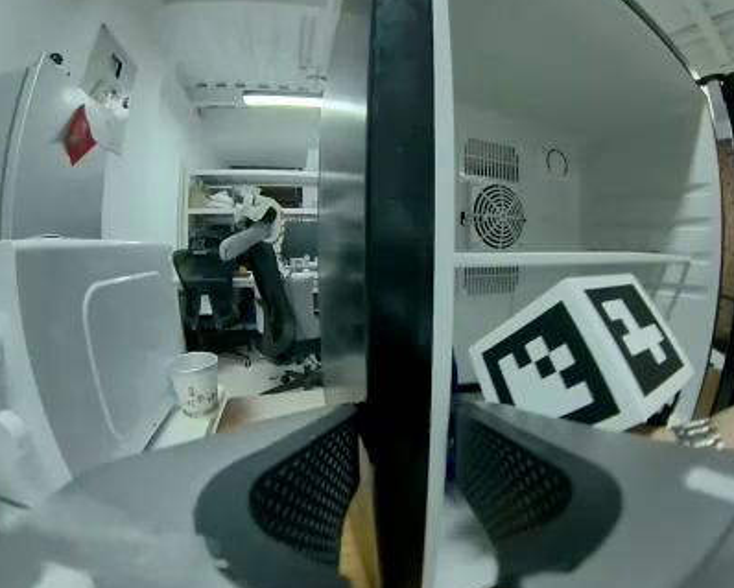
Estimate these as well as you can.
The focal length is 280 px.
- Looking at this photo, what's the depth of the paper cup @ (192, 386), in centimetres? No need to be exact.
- about 36 centimetres
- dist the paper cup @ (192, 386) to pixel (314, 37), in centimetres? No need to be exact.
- about 284 centimetres
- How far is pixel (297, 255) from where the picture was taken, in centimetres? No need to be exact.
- about 297 centimetres
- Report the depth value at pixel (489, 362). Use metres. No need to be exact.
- about 0.13 metres
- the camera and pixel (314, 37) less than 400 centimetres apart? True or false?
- true
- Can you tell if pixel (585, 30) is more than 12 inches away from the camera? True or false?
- false
